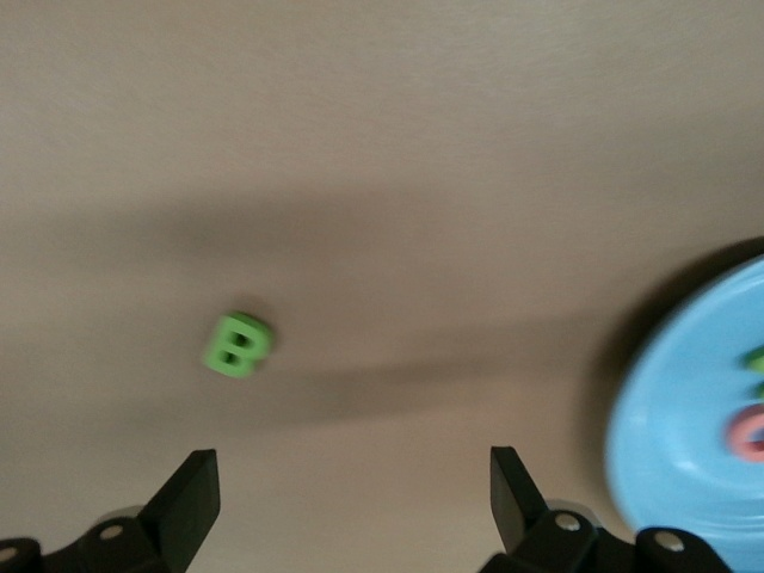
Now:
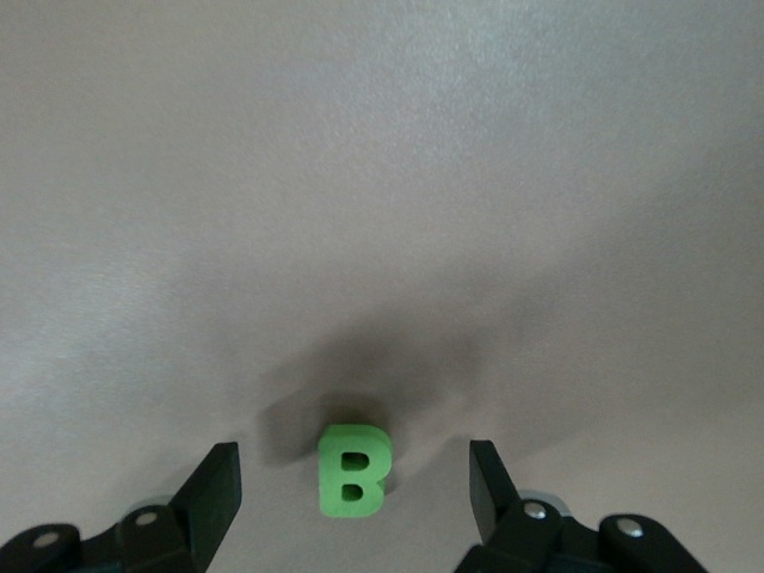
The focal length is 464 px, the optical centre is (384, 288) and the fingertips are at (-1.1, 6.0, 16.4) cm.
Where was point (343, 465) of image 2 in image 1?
[228, 338]
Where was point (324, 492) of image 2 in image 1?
[208, 349]
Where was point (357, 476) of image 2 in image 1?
[235, 349]
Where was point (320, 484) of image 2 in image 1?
[208, 343]
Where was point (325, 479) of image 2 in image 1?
[212, 342]
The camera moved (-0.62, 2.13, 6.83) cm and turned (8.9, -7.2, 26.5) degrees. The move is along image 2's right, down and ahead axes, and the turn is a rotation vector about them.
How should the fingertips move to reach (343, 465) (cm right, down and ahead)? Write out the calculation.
Match in image 1: (228, 338)
Lens distortion: small
Without the rotation = (228, 338) rotated by (-8.9, 7.2, -26.5) degrees = (339, 460)
Disparity in y = 460 − 465 = -5 px, too small to triangulate
Depth by eye ≈ 15.9 cm
Right of the camera = (x − centre x) × depth / focal length = (343 − 384) × 15.9 / 464 = -1.4 cm
Down from the camera = (y − centre y) × depth / focal length = (465 − 288) × 15.9 / 464 = 6.1 cm
From the fingertips = (right, down, depth) − fingertips = (-1.4, 6.1, 15.9) − (-1.1, 6.0, 16.4) = (-0.3, 0.1, -0.5) cm
Between the fingers? yes
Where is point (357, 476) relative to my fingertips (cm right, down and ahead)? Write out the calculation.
Match in image 1: (235, 349)
Lens distortion: small
Without the rotation = (235, 349) rotated by (-8.9, 7.2, -26.5) degrees = (350, 468)
Disparity in y = 468 − 476 = -8 px, too small to triangulate
Depth by eye ≈ 15.8 cm
Right of the camera = (x − centre x) × depth / focal length = (357 − 384) × 15.8 / 464 = -0.9 cm
Down from the camera = (y − centre y) × depth / focal length = (476 − 288) × 15.8 / 464 = 6.4 cm
From the fingertips = (right, down, depth) − fingertips = (-0.9, 6.4, 15.8) − (-1.1, 6.0, 16.4) = (0.2, 0.4, -0.6) cm
Between the fingers? yes
